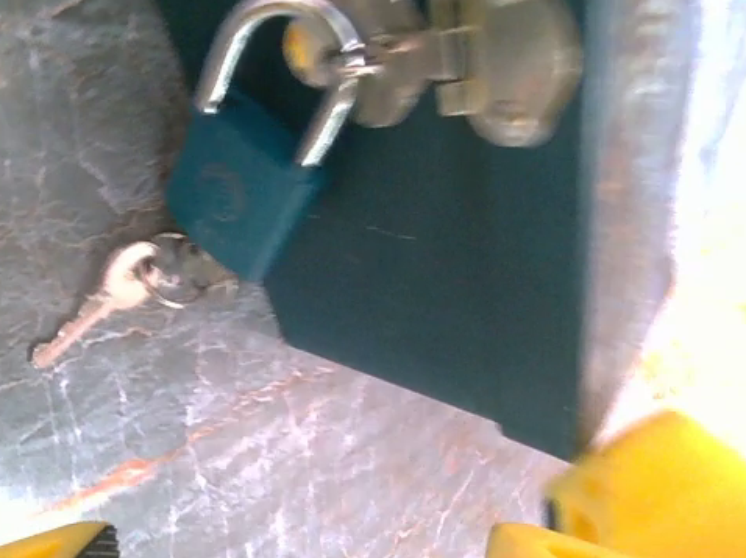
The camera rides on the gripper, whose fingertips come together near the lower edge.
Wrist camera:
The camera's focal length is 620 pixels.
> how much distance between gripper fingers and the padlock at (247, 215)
around 2.2 inches
